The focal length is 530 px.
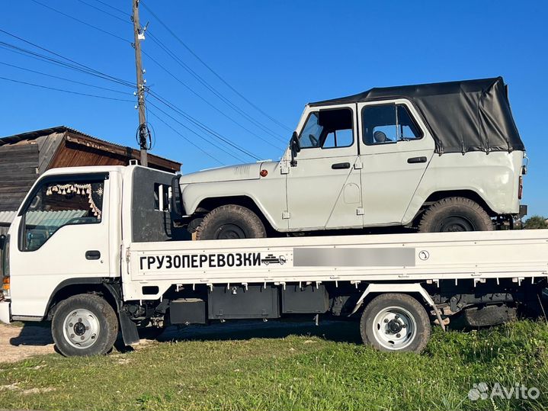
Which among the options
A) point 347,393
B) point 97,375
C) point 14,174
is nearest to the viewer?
point 347,393

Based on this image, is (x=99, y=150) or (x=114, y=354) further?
(x=99, y=150)

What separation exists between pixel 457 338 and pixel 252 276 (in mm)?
2842

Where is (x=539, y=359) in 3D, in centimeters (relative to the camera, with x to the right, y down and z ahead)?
(269, 156, 531)

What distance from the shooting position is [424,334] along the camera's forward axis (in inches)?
266

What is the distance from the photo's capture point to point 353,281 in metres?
6.86

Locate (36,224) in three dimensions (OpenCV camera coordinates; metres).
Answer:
(-3.49, 0.28, 7.74)

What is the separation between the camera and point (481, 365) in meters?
5.86

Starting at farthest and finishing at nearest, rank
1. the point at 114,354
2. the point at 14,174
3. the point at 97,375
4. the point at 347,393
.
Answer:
the point at 14,174, the point at 114,354, the point at 97,375, the point at 347,393

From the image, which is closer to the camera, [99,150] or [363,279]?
[363,279]

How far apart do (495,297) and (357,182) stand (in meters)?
2.33

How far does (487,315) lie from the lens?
22.9 ft

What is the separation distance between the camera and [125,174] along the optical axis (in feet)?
25.3

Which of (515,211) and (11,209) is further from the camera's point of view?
(11,209)

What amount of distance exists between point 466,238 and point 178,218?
4076 millimetres

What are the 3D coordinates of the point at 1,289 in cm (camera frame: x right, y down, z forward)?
(-469, 144, 903)

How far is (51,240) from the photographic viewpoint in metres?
7.62

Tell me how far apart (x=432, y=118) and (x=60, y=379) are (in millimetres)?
5752

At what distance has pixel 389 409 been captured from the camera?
4515 millimetres

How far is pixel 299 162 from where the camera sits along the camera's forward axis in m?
7.27

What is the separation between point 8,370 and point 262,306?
3432 millimetres

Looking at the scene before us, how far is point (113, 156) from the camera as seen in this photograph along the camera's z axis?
745 inches

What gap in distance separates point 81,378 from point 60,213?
8.57ft
